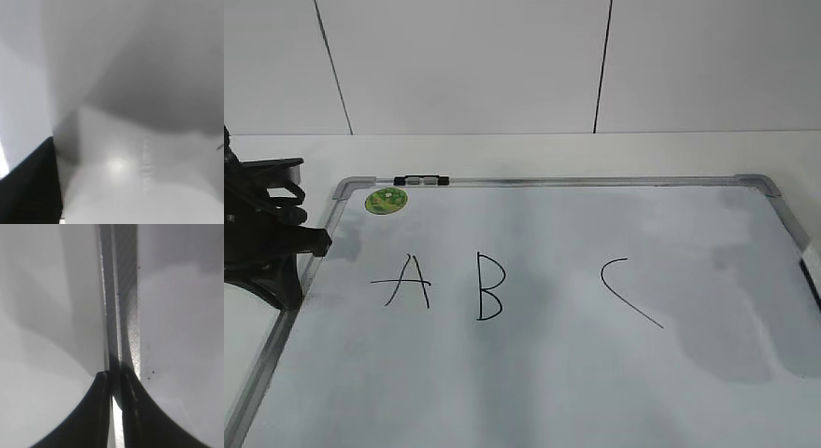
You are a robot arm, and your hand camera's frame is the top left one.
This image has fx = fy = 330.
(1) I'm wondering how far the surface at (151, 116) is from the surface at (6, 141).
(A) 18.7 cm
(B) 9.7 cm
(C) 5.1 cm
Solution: (A)
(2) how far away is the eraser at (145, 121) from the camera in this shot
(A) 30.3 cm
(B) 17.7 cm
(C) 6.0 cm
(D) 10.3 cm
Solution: (D)
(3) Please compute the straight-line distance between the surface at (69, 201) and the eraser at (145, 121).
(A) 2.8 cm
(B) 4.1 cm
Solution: (B)
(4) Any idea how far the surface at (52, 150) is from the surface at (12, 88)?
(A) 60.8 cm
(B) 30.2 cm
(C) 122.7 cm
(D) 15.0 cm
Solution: (D)
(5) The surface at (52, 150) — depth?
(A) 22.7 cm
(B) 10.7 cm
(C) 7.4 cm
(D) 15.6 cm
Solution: (B)
